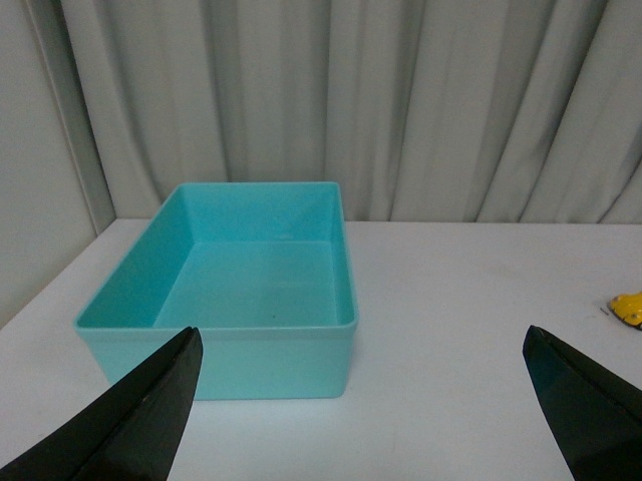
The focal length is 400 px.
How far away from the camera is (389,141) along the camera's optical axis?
1.973ft

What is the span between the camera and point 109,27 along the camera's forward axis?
0.52 meters

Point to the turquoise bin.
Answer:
(217,345)

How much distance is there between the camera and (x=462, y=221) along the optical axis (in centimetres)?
70.6

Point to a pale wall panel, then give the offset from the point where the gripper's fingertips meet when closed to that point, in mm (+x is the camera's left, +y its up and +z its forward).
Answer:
(31,169), offset (386, 121, 416)

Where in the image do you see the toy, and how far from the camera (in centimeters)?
(630, 309), 48.2 centimeters

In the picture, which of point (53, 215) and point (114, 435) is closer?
point (114, 435)

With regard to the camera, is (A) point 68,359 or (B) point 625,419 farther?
(A) point 68,359

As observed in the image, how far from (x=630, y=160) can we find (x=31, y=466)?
78.2 cm

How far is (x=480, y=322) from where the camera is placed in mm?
496

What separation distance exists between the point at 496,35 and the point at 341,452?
53.2 centimetres

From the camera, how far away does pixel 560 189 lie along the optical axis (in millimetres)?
634

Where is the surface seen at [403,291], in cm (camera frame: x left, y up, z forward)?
(-11.5, -6.2, 55.4)

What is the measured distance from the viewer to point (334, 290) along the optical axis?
0.54 metres

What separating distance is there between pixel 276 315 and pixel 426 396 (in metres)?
0.20

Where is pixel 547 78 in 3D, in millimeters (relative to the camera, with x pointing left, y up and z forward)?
(-314, 233, 550)

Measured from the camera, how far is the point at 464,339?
470mm

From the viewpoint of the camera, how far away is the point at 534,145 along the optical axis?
0.60m

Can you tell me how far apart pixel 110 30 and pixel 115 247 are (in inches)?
12.59

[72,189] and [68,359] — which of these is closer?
[68,359]
